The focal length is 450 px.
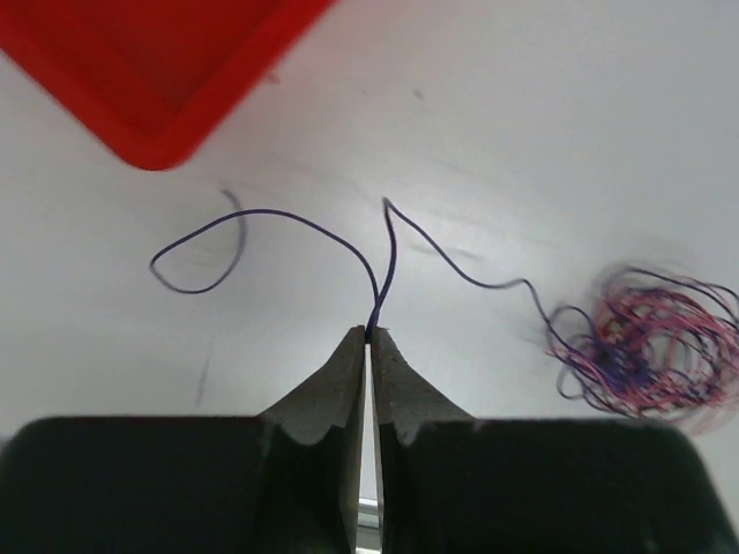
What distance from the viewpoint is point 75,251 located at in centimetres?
26.6

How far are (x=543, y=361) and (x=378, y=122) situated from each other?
0.633ft

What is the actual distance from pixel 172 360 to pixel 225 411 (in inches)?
1.87

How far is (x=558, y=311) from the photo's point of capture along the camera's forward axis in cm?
30.5

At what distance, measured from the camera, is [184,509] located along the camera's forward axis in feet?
0.10

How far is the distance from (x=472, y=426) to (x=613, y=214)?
0.31 meters

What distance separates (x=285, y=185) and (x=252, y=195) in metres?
0.02

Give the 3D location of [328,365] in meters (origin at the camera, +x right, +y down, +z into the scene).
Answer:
(-0.010, 0.019, 0.108)

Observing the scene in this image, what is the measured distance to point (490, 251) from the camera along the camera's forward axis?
0.954 ft

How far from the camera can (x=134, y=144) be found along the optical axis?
185 mm

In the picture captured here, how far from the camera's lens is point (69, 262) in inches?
10.49

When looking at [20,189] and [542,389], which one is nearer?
[20,189]

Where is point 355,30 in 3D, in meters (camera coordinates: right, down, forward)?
(-0.010, -0.144, 0.255)

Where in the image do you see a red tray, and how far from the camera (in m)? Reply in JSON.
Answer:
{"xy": [151, 69], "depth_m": 0.247}

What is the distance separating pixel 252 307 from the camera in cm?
28.3

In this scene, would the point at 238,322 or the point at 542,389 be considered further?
the point at 542,389

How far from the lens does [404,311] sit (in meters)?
0.29

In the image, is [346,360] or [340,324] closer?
[346,360]
